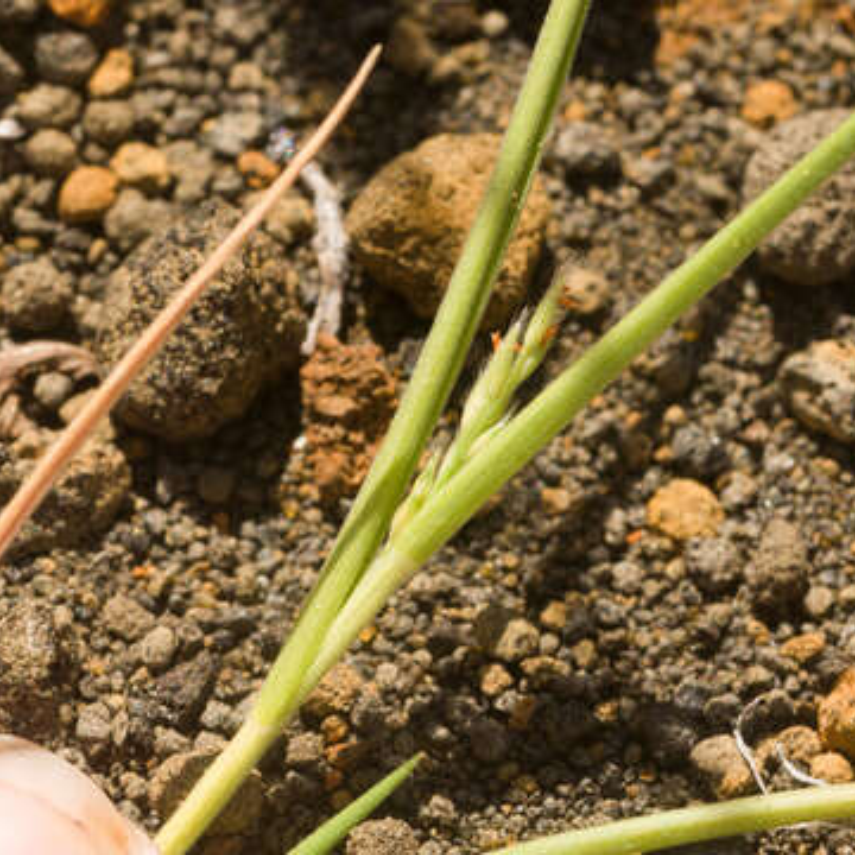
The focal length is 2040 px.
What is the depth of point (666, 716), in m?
0.11
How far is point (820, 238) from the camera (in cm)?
11.1
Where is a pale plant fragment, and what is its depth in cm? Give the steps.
Position in the image: (326, 257)
Edge pixels: (312, 355), (317, 165)
Apparent size = √((317 - 312)² + (355 - 165)²) = 190 px
Actual size ≈ 1.0 cm
Distance from the camera = focal length × actual size / apparent size = 2040 × 1.0 / 190 = 10.7 cm
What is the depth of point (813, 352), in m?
0.11
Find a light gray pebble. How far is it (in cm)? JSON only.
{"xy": [830, 390], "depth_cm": 11.0}
